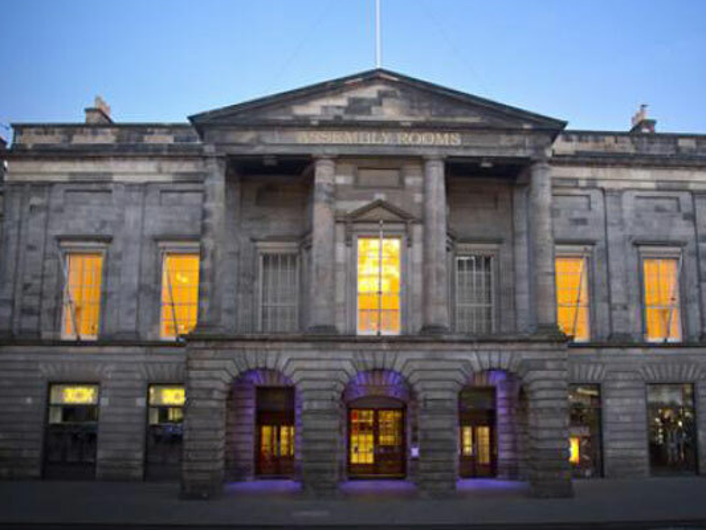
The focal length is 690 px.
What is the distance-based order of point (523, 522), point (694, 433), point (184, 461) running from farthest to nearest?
1. point (694, 433)
2. point (184, 461)
3. point (523, 522)

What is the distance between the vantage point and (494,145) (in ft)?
83.7

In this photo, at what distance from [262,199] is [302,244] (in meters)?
2.60

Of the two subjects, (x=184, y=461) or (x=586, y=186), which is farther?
(x=586, y=186)

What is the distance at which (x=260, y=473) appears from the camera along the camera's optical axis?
91.5 ft

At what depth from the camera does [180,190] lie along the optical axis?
1150 inches

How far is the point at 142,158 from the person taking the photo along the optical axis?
29316mm

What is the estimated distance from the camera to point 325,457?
23.1 metres

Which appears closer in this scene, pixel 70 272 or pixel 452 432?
pixel 452 432

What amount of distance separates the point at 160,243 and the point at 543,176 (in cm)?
1557

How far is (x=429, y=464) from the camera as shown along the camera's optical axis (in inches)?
910

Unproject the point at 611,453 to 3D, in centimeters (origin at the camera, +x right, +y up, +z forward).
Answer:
(1030, -752, 2732)

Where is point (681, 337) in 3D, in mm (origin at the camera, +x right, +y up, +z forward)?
(13761, -3023, 28613)

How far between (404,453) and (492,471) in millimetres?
3650

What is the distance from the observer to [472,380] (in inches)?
1079

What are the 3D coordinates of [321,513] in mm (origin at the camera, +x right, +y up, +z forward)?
(-928, -7283, 20380)

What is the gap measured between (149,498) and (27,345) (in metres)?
9.38

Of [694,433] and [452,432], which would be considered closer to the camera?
[452,432]

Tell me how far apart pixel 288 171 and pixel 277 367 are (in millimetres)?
8258

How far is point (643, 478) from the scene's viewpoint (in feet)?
88.5

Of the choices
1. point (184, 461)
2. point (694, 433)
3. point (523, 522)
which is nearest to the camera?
point (523, 522)

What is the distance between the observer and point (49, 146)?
97.1 feet

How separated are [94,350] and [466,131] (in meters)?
17.0
